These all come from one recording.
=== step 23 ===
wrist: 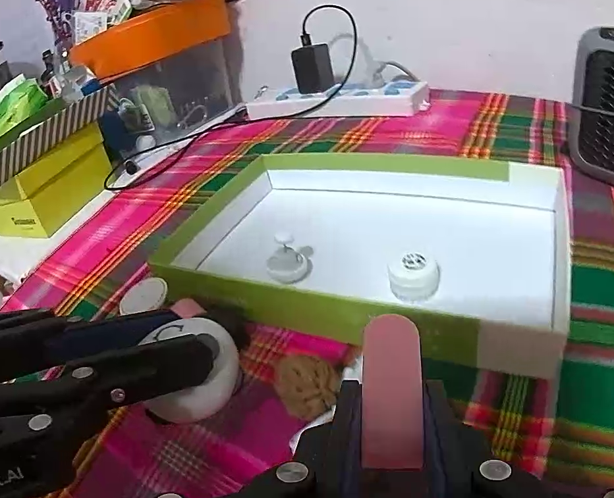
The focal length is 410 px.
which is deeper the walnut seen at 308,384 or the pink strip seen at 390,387 the walnut
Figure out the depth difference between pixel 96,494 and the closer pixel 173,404 2.4 centimetres
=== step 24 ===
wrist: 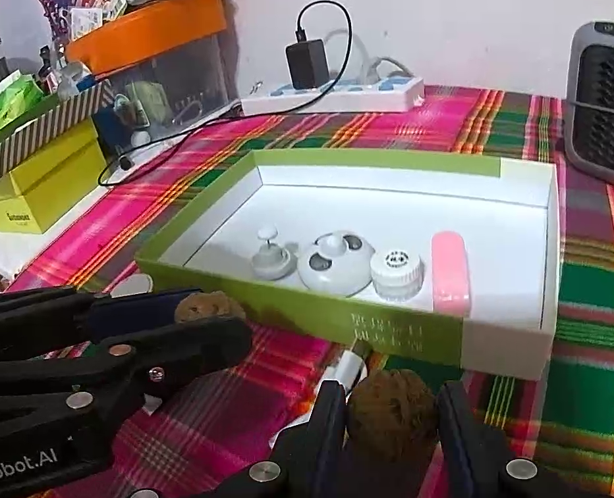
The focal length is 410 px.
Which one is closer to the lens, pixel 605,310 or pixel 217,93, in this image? pixel 605,310
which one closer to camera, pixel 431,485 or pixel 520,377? pixel 431,485
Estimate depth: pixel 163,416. 19.0 centimetres
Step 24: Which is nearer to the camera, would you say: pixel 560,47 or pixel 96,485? pixel 96,485
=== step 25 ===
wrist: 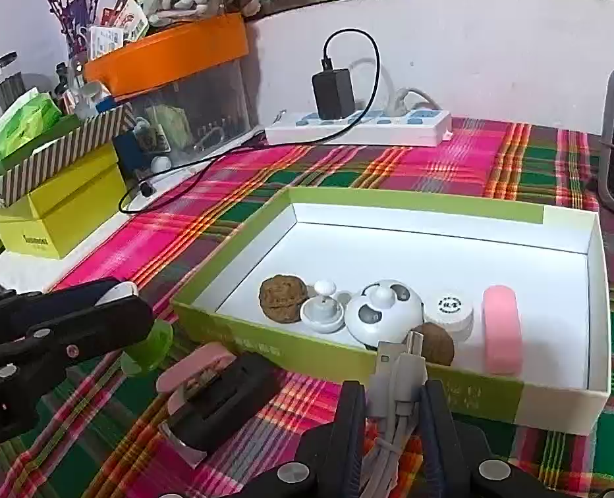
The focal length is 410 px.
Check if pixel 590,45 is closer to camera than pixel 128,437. nope
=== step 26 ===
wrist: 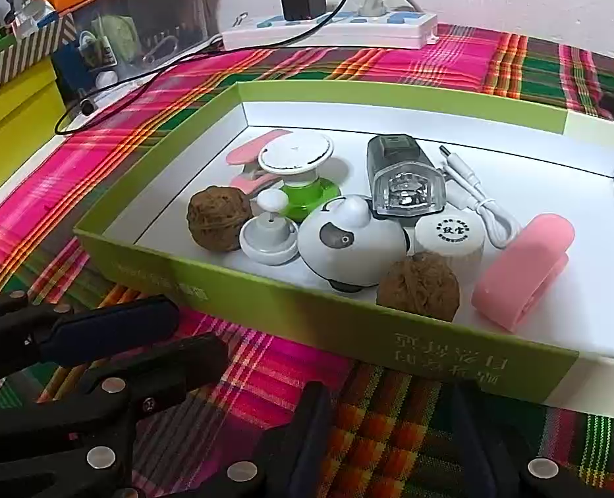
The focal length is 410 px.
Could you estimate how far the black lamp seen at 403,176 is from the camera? 14.6 centimetres
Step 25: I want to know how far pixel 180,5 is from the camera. 49.2 centimetres
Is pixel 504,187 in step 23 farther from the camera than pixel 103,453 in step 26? yep
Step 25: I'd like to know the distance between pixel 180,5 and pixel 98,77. 20.1 centimetres
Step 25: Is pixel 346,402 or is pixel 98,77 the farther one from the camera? pixel 98,77
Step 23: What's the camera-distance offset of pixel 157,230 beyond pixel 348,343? 16.6 centimetres
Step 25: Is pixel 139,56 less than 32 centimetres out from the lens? nope
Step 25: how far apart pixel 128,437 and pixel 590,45 61.2 centimetres
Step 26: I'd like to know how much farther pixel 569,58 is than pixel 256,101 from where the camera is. 7.4 centimetres
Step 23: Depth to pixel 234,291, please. 21.9 centimetres
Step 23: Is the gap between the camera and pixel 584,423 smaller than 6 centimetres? nope
